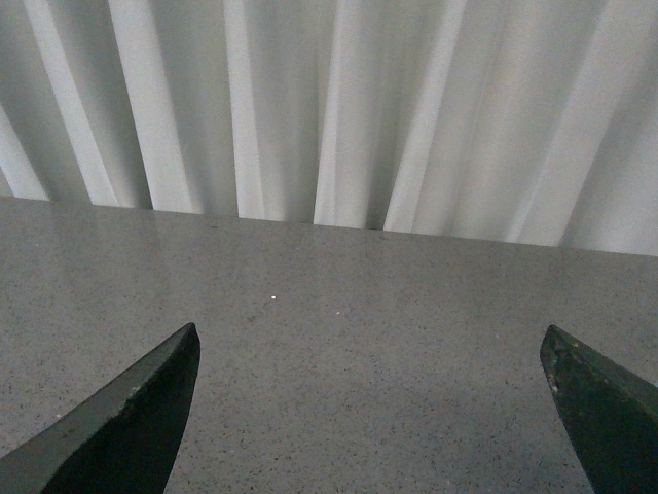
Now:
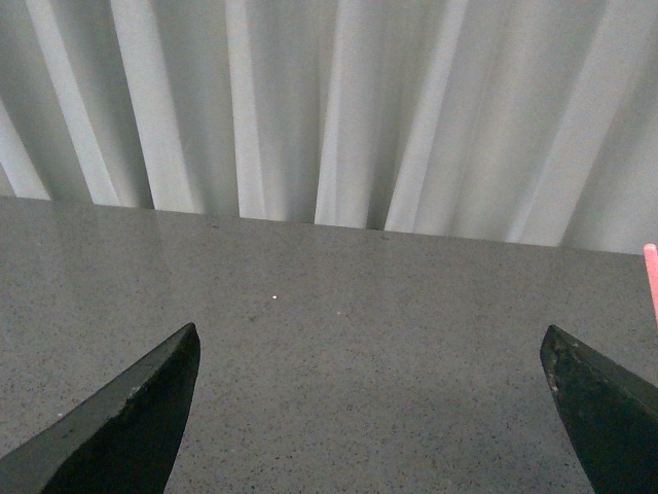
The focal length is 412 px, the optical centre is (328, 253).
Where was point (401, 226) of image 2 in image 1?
[400, 226]
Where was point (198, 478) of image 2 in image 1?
[197, 479]
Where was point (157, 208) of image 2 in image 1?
[156, 208]
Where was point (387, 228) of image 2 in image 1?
[386, 229]
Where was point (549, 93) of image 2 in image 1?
[548, 92]
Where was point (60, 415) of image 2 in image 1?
[58, 416]
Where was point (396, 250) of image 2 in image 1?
[395, 250]
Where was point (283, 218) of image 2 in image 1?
[282, 219]
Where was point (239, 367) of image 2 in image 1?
[237, 368]
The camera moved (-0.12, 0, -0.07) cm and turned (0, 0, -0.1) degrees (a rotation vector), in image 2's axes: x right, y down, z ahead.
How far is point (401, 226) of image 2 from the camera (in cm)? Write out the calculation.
Match in image 1: (400, 226)
Lens distortion: small
Without the rotation = (400, 226) rotated by (0, 0, 0.1) degrees = (400, 226)
Shift in x = 400 - 401 = -1 px, too small to triangulate
Depth by eye ~ 67.8 cm
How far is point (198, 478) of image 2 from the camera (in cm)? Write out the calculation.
Match in image 1: (197, 479)
Lens distortion: small
Without the rotation = (197, 479) rotated by (0, 0, 0.1) degrees = (197, 479)
Shift in x = 197 - 198 = -1 px, too small to triangulate
Depth by eye ~ 33.3 cm
